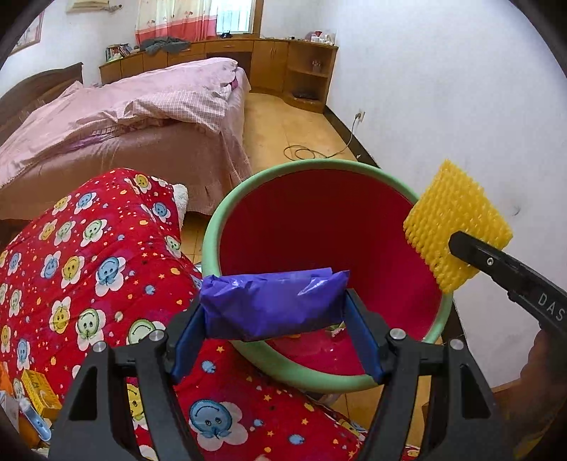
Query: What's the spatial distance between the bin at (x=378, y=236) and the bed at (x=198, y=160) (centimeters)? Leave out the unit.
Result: 59.7
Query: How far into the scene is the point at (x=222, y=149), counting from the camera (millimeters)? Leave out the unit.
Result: 653
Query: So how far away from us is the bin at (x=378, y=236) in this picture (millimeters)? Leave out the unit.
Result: 281
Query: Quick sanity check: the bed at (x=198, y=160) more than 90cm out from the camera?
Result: No.
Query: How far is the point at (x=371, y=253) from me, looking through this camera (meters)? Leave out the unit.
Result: 0.299
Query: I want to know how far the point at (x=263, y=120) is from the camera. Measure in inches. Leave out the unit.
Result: 69.6
